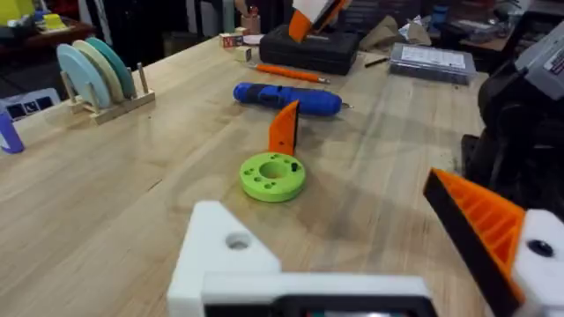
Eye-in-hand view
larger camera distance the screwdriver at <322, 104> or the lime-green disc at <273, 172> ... the screwdriver
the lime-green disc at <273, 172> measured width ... 0.08 m
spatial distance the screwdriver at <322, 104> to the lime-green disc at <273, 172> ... 0.19 m
